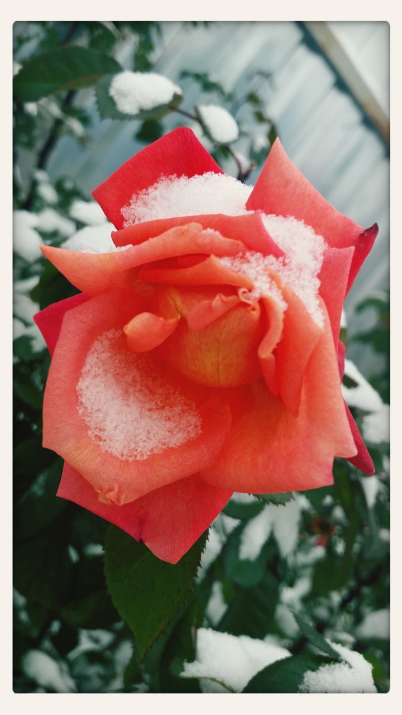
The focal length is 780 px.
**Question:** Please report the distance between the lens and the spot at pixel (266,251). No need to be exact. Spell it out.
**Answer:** one hundred fifty-seven millimetres

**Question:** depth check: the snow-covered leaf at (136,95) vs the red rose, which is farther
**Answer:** the snow-covered leaf

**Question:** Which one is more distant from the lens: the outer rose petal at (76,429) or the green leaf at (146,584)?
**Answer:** the green leaf

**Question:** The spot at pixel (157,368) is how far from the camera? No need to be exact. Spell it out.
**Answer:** one hundred seventy-six millimetres

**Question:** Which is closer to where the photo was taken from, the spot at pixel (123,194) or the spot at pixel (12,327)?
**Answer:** the spot at pixel (123,194)

